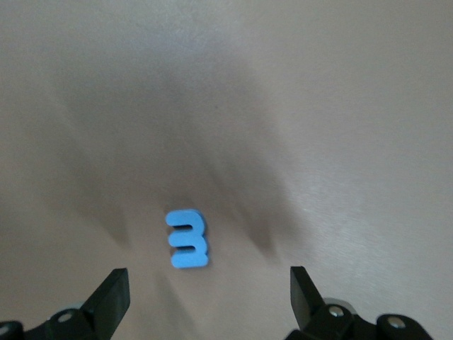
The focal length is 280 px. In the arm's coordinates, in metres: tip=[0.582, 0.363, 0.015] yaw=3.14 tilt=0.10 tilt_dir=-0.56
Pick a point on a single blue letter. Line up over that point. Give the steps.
Single blue letter: at (188, 238)
Where the gripper would land: (213, 259)
Error right in the picture ≈ -0.015 m
Error up in the picture ≈ 0.016 m
Picture right, in the arm's axes = (cos(yaw), sin(yaw)) = (cos(3.14), sin(3.14)) = (-1.000, 0.002)
Picture up, in the arm's axes = (-sin(yaw), cos(yaw)) = (-0.002, -1.000)
Move = error right · picture right + error up · picture up = -0.015 · (-1.000, 0.002) + 0.016 · (-0.002, -1.000) = (0.015, -0.016) m
Target = tip + move = (0.582, 0.363) + (0.015, -0.016) = (0.597, 0.347) m
Length of the move = √(0.015² + (-0.016)²) = 0.022 m
Lined up to begin with (within 0.02 m)? 0.022 ≥ 0.02, so no
